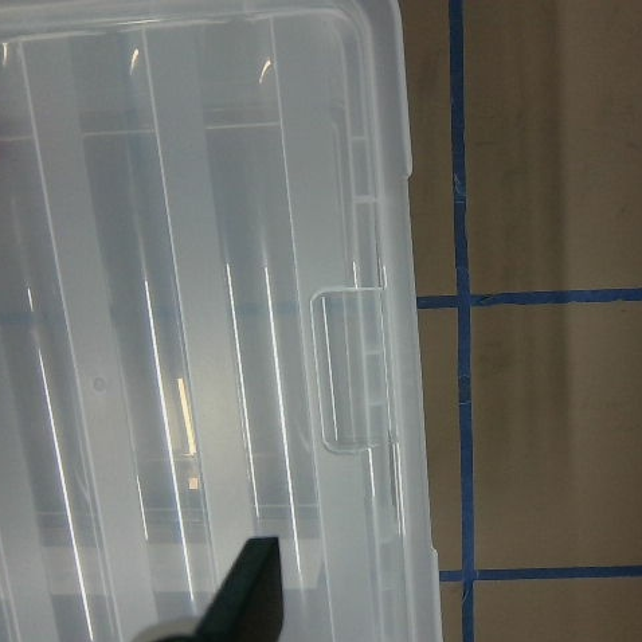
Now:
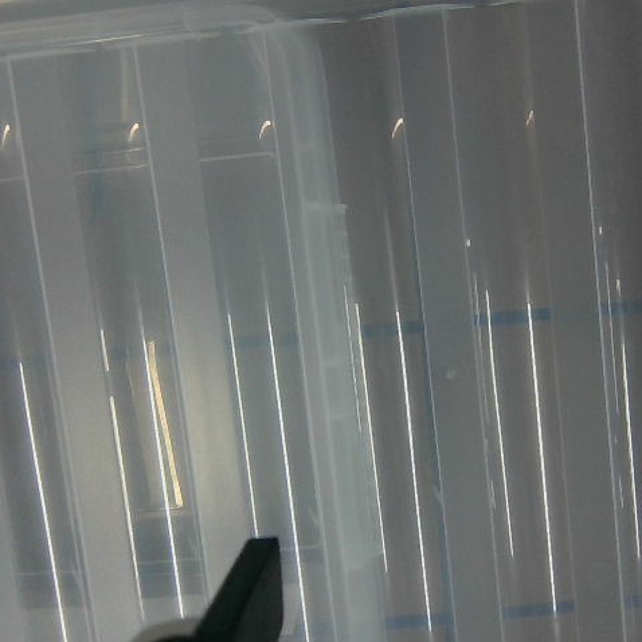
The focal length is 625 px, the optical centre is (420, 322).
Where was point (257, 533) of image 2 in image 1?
[256, 487]
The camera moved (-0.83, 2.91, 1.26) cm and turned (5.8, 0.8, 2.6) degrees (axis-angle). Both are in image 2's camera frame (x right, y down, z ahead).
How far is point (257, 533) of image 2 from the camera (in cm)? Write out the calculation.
Match in image 1: (256, 487)
Lens distortion: small
Corrected for the turn = (256, 487) rotated by (-5.8, -0.8, -2.6) degrees = (250, 565)
Disparity in y = 565 − 533 = 32 px
Pixels from centre = 565 − 322 = 243 px
Depth = (focal length × move down − pixels from centre × move ahead) ÷ disparity = (625 × 2.91 − 243 × 1.26) ÷ 32 = (1818.75 − 306.18) ÷ 32 = 1512.57 ÷ 32 = 47.3 cm
